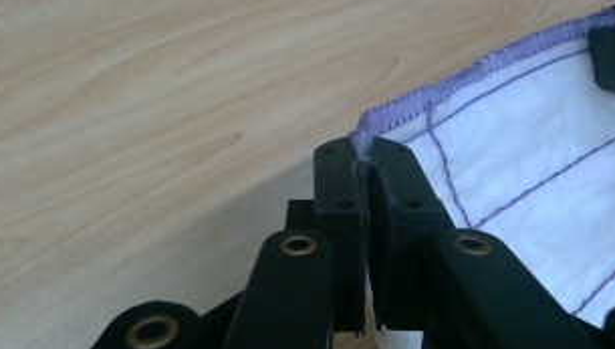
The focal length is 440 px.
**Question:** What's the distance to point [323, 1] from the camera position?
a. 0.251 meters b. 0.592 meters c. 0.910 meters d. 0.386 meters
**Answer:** a

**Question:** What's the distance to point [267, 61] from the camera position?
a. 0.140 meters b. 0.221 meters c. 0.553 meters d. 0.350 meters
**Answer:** b

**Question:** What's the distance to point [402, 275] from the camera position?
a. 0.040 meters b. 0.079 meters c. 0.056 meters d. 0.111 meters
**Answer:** b

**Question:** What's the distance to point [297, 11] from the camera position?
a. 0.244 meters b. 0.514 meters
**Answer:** a

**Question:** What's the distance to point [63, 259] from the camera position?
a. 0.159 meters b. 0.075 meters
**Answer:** a

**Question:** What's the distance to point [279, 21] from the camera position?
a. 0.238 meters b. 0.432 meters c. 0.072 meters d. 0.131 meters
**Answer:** a

